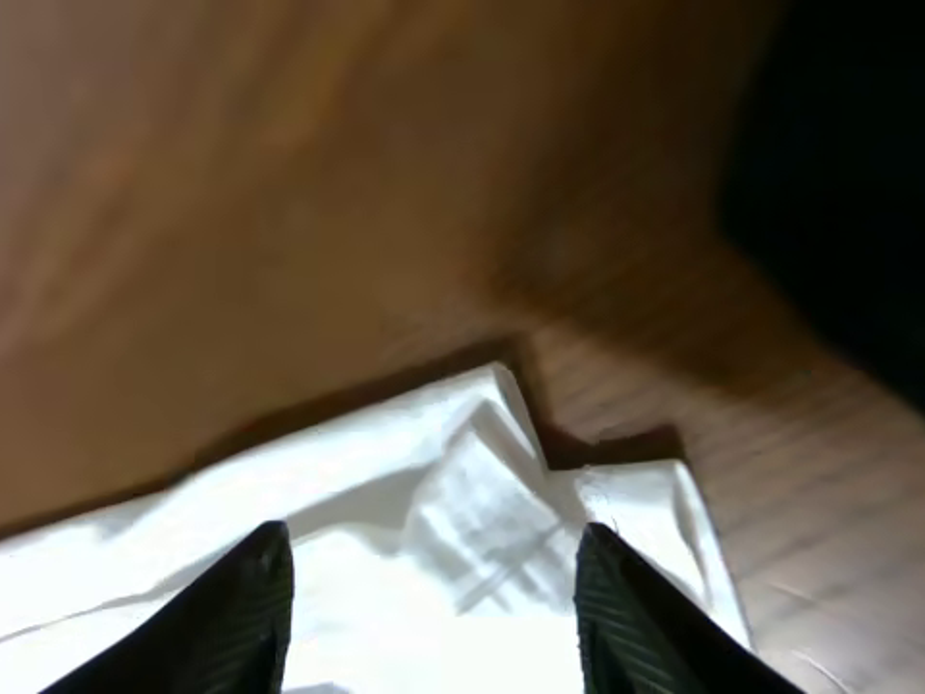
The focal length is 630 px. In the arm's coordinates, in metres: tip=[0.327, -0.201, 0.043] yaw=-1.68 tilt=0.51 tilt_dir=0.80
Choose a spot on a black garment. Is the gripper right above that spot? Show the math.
Black garment: pixel (889, 211)
Spot straight below the gripper: (527, 472)
Error right in the picture ≈ 0.064 m
Error up in the picture ≈ 0.057 m
Picture right, in the arm's axes = (cos(yaw), sin(yaw)) = (cos(-1.68), sin(-1.68)) = (-0.109, -0.994)
Picture up, in the arm's axes = (-sin(yaw), cos(yaw)) = (0.994, -0.109)
Move = error right × picture right + error up × picture up = 0.064 × (-0.109, -0.994) + 0.057 × (0.994, -0.109) = (0.050, -0.070) m
Target = tip + move = (0.327, -0.201) + (0.050, -0.070) = (0.377, -0.271) m
Length of the move = √(0.050² + (-0.070)²) = 0.086 m
Lined up (within 0.02 m)? 0.086 ≥ 0.02, so no
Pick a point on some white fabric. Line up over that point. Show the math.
White fabric: pixel (422, 504)
Spot straight below the gripper: (527, 472)
Error right in the picture ≈ -0.026 m
Error up in the picture ≈ -0.012 m
Picture right, in the arm's axes = (cos(yaw), sin(yaw)) = (cos(-1.68), sin(-1.68)) = (-0.109, -0.994)
Picture up, in the arm's axes = (-sin(yaw), cos(yaw)) = (0.994, -0.109)
Move = error right × picture right + error up × picture up = -0.026 × (-0.109, -0.994) + (-0.012) × (0.994, -0.109) = (-0.009, 0.027) m
Target = tip + move = (0.327, -0.201) + (-0.009, 0.027) = (0.318, -0.174) m
Length of the move = √((-0.009)² + 0.027²) = 0.028 m
Lined up already (within 0.02 m)? 0.028 ≥ 0.02, so no
